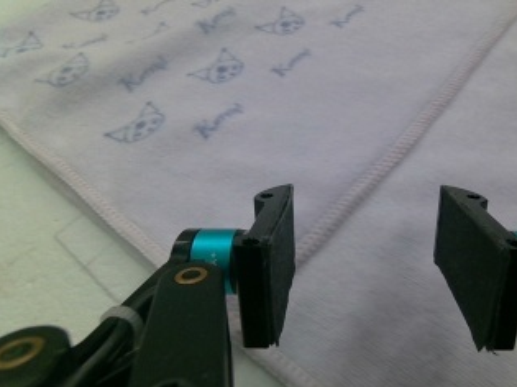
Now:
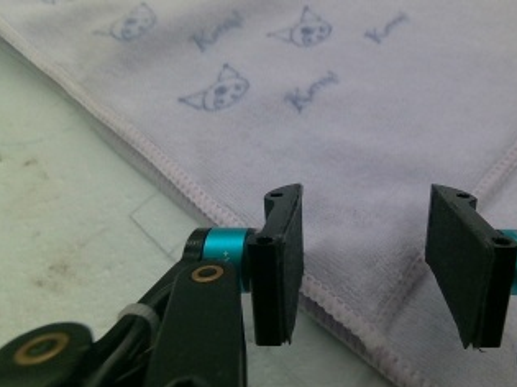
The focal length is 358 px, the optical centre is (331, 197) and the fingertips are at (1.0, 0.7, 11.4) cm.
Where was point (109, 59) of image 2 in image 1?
[45, 103]
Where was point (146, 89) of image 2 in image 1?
[76, 127]
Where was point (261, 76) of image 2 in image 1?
[177, 110]
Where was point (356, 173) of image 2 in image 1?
[246, 188]
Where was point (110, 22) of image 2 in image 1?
[49, 71]
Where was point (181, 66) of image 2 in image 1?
[109, 105]
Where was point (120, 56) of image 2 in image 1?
[55, 100]
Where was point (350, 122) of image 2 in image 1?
[247, 146]
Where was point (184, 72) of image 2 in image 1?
[111, 111]
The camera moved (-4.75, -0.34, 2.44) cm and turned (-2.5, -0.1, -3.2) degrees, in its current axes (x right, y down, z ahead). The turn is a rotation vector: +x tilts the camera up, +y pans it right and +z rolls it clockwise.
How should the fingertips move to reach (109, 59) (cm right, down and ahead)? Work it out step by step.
Same point in image 1: (45, 103)
Lens distortion: small
With the camera's turn undone = (45, 103) rotated by (2.5, 0.1, 3.2) degrees = (48, 70)
Shift in x = 48 − 109 = -61 px
Pixels from centre = 48 − 331 = -283 px
Depth = (focal length × move right − pixels from centre × move ahead) / shift = (358 × (-4.75) − (-283) × 2.44) / (-61) = (-1700.5 − (-690.52)) / (-61) = -1009.98 / (-61) = 16.6 cm
Right of the camera ≈ -10.5 cm
Down from the camera ≈ -6.5 cm
Offset = (right, down, depth) − fingertips = (-10.5, -6.5, 16.6) − (1.0, 0.7, 11.4) = (-11.5, -7.2, 5.2) cm
Between the fingers? no
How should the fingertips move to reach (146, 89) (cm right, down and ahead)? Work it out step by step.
Same point in image 1: (76, 127)
Lens distortion: small
With the camera's turn undone = (76, 127) rotated by (2.5, 0.1, 3.2) degrees = (79, 96)
Shift in x = 79 − 146 = -67 px
Pixels from centre = 79 − 331 = -252 px
Depth = (focal length × move right − pixels from centre × move ahead) / shift = (358 × (-4.75) − (-252) × 2.44) / (-67) = (-1700.5 − (-614.88)) / (-67) = -1085.62 / (-67) = 16.2 cm
Right of the camera = (x − centre x) × depth / focal length = (146 − 331) × 16.2 / 358 = -8.4 cm
Down from the camera = (y − centre y) × depth / focal length = (89 − 197) × 16.2 / 358 = -4.9 cm
Offset = (right, down, depth) − fingertips = (-8.4, -4.9, 16.2) − (1.0, 0.7, 11.4) = (-9.4, -5.6, 4.8) cm
Between the fingers? no
